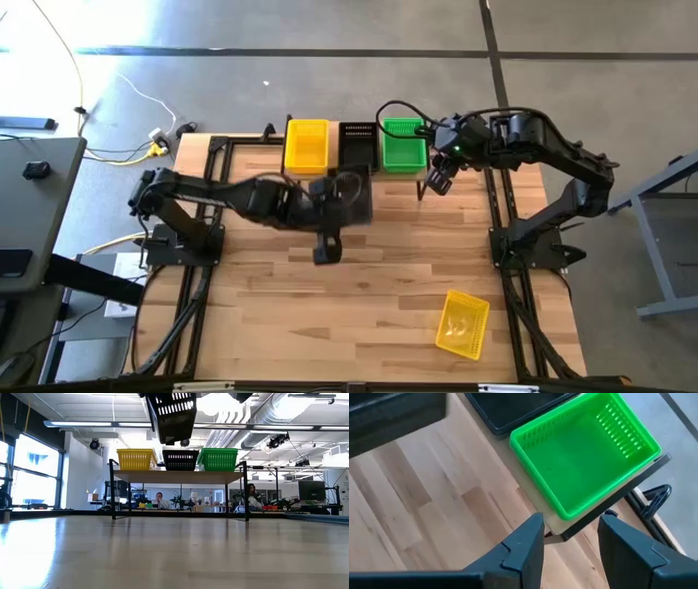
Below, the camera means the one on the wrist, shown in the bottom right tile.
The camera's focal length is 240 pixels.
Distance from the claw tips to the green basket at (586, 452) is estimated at 0.230 meters.
